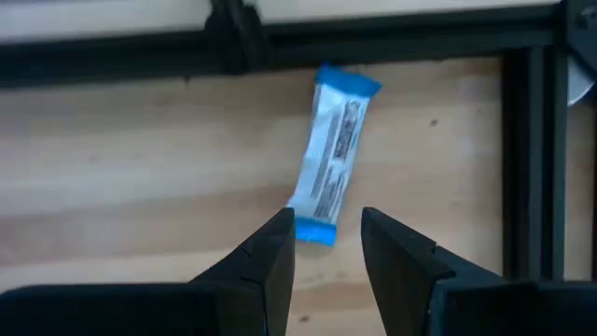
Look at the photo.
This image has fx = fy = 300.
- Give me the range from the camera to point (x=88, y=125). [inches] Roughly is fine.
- Point (x=88, y=125) sits about 6 in away.
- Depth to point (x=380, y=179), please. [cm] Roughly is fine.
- Roughly 18 cm from the viewpoint.
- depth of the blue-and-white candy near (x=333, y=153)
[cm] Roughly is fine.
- About 16 cm.
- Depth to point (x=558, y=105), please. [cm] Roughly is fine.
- 16 cm from the camera.
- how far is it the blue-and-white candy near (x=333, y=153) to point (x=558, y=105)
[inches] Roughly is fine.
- Roughly 5 in.
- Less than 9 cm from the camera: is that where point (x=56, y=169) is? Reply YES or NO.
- NO.
